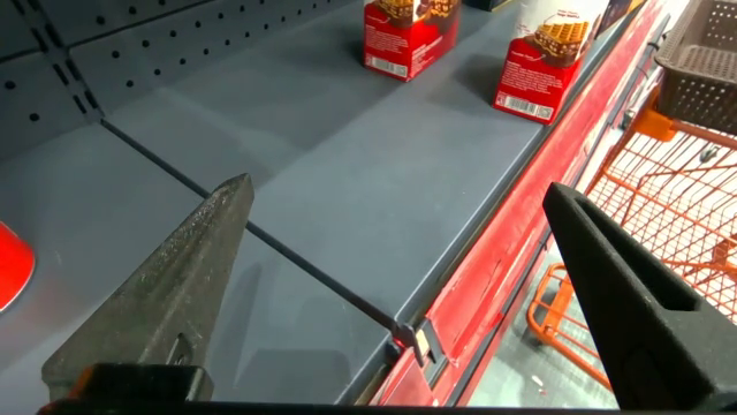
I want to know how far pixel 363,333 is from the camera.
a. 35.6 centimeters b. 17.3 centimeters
b.

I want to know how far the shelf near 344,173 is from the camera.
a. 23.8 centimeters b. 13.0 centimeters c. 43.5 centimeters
a.

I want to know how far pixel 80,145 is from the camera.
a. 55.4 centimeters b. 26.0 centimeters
b.

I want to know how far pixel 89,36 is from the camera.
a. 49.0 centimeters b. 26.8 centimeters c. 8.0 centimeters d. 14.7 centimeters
b.

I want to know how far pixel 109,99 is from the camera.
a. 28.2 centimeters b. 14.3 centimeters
a.

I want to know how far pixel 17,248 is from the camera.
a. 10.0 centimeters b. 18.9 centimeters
b.

